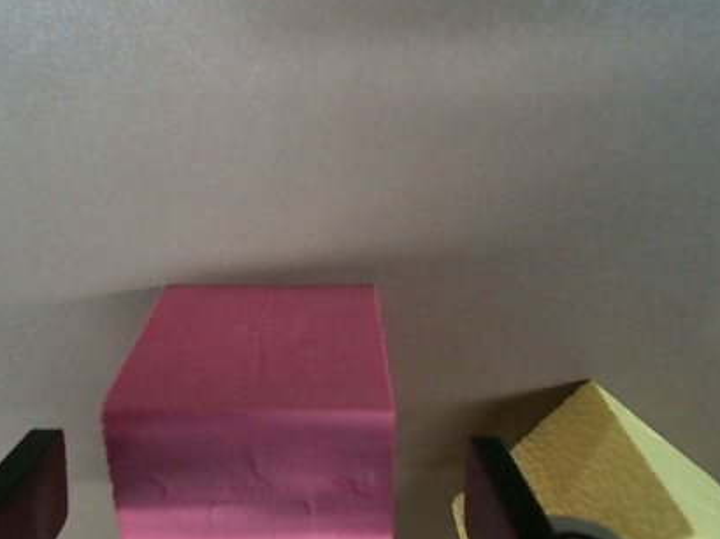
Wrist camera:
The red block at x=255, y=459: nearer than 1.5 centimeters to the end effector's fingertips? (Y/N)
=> N
